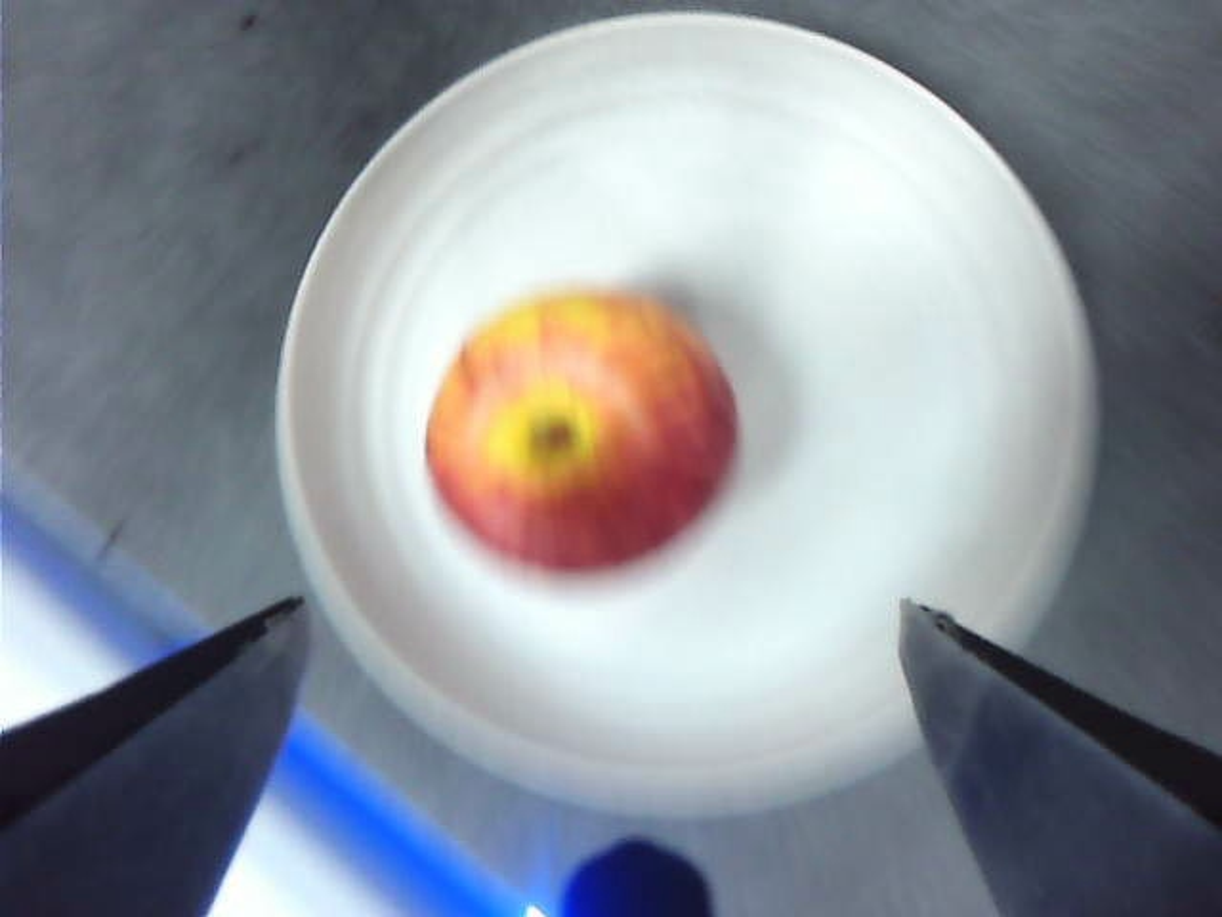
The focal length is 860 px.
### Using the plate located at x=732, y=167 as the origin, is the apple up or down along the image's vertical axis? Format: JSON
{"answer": "down"}

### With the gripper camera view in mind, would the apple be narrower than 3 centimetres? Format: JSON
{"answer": false}

